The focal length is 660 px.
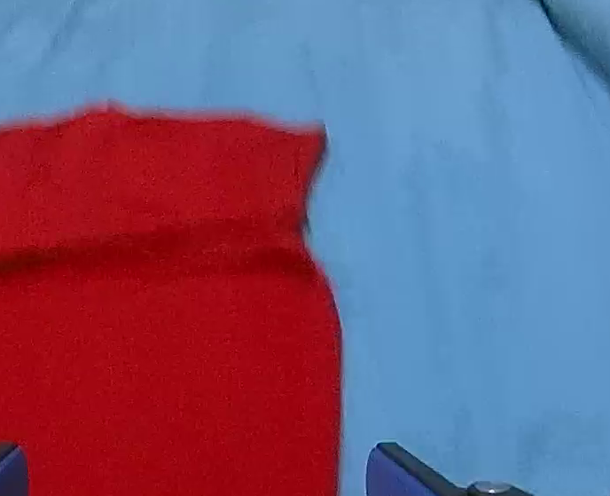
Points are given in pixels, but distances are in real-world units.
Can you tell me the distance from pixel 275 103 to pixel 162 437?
383mm

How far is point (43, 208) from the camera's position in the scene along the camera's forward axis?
18.90 inches

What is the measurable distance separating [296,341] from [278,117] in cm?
28.4

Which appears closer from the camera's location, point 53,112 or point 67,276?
point 67,276

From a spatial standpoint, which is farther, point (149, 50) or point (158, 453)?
point (149, 50)

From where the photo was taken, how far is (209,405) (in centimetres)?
32.6

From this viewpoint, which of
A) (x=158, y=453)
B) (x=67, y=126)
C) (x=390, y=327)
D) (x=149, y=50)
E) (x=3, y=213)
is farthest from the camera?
(x=149, y=50)

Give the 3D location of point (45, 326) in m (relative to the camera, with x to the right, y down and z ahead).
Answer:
(-0.157, 0.046, 0.377)

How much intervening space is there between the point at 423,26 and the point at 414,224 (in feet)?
1.368

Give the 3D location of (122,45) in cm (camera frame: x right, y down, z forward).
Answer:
(-22.0, -25.8, 78.0)

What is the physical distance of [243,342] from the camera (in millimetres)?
362

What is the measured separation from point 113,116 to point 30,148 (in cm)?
8.2

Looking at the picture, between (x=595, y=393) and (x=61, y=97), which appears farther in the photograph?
(x=61, y=97)

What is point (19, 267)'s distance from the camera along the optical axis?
1.387 ft

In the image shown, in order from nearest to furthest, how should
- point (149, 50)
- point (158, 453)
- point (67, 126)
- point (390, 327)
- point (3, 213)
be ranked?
point (158, 453)
point (390, 327)
point (3, 213)
point (67, 126)
point (149, 50)

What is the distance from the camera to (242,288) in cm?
39.8

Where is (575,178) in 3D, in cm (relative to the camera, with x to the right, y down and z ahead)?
(21.0, -5.7, 47.9)

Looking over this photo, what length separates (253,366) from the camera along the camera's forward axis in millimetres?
347

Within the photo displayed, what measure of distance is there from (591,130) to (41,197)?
0.465 m

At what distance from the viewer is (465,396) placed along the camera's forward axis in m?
0.327

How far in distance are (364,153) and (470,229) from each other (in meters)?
0.126

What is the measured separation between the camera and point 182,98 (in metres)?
0.636

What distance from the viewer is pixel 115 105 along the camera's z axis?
0.614m
